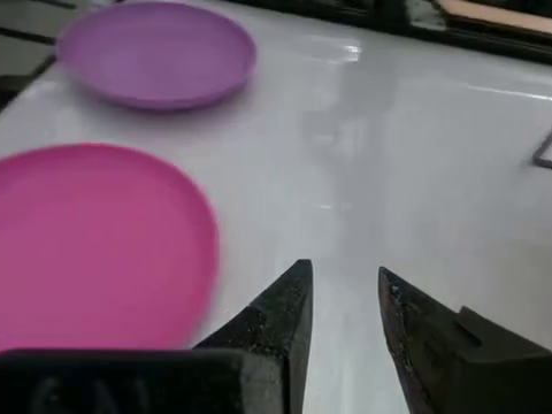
Estimate the left/right move needed to align the gripper with the pink plate near (76, 231). Measure in centimetres. Use signs: + is right.
-17.1
How far is the purple plate near (160, 55) displaced sideways from the gripper fingers in centimetres? Positive means right.
-16.9
tcp to the purple plate near (160, 55) along the approach axis, how far
Measure in centimetres.
34.5
